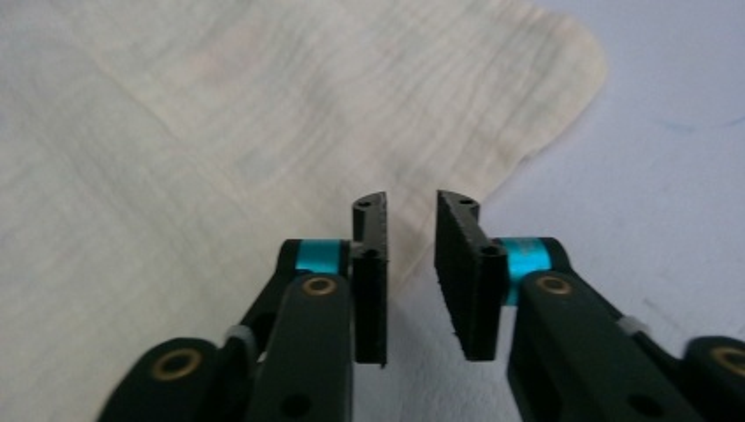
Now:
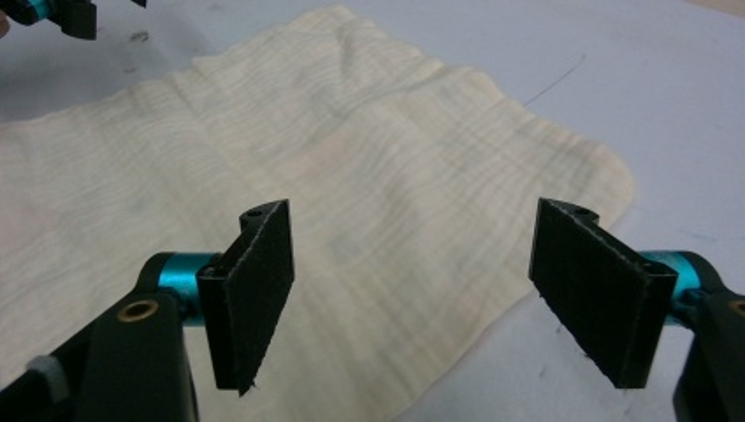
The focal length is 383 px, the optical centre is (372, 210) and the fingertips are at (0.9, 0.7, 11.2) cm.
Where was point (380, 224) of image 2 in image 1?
[298, 133]
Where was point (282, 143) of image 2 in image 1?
[172, 39]
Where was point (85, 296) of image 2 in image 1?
out of view
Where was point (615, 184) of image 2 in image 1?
[585, 64]
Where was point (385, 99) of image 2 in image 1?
out of view
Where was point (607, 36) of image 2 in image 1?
out of view
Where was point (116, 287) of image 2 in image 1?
out of view
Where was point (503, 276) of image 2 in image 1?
[451, 183]
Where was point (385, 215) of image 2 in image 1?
[304, 122]
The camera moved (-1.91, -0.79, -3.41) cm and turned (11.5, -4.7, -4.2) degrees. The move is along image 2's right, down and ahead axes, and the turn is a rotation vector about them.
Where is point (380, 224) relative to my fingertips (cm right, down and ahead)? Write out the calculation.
In image 1: (298, 133)
Lens distortion: small
Corrected for the turn = (298, 133) rotated by (-11.5, 4.7, 4.2) degrees = (334, 207)
Parallax in x = 334 - 380 = -46 px
Pixels from centre = 334 - 372 = -38 px
Depth = (focal length · move right - pixels from centre · move ahead) / parallax = (383 · (-1.91) - (-38) · (-3.41)) / (-46) = (-731.53 - 129.58) / (-46) = -861.11 / (-46) = 18.7 cm
Right of the camera = (x - centre x) · depth / focal length = (380 - 372) · 18.7 / 383 = 0.4 cm
Down from the camera = (y - centre y) · depth / focal length = (224 - 210) · 18.7 / 383 = 0.7 cm
From the fingertips = (right, down, depth) - fingertips = (0.4, 0.7, 18.7) - (0.9, 0.7, 11.2) = (-0.5, 0.0, 7.5) cm
Between the fingers? no
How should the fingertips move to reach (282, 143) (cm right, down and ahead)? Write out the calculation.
In image 1: (172, 39)
Lens distortion: small
Corrected for the turn = (172, 39) rotated by (-11.5, 4.7, 4.2) degrees = (231, 118)
Parallax in x = 231 - 282 = -51 px
Pixels from centre = 231 - 372 = -141 px
Depth = (focal length · move right - pixels from centre · move ahead) / parallax = (383 · (-1.91) - (-141) · (-3.41)) / (-51) = (-731.53 - 480.81) / (-51) = -1212.34 / (-51) = 23.8 cm
Right of the camera = (x - centre x) · depth / focal length = (282 - 372) · 23.8 / 383 = -5.6 cm
Down from the camera = (y - centre y) · depth / focal length = (143 - 210) · 23.8 / 383 = -4.2 cm
From the fingertips = (right, down, depth) - fingertips = (-5.6, -4.2, 23.8) - (0.9, 0.7, 11.2) = (-6.5, -4.9, 12.6) cm
Between the fingers? no
